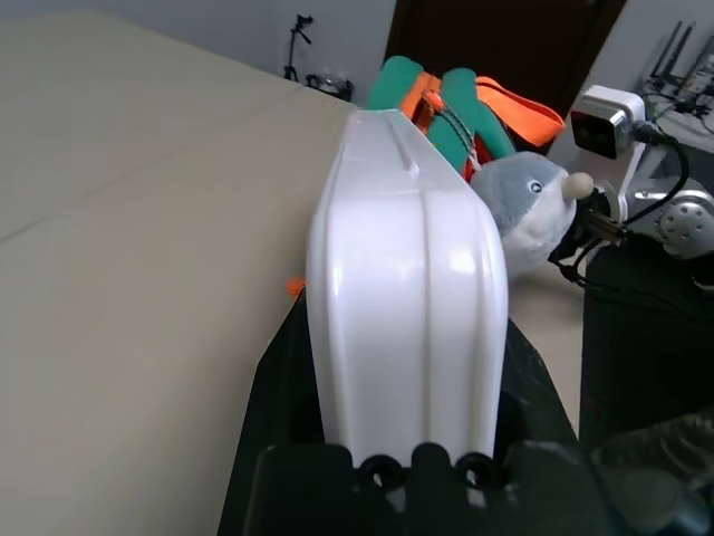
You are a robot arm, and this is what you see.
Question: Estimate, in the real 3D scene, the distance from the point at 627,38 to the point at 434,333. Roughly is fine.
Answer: 262 centimeters

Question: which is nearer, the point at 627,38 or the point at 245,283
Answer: the point at 245,283

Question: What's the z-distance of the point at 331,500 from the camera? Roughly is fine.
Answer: 6 centimeters

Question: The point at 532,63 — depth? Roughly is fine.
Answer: 217 centimeters

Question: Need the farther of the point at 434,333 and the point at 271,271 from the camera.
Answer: the point at 271,271

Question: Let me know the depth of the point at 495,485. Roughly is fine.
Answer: 6 centimeters

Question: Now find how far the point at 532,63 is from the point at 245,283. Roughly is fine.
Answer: 223 centimeters

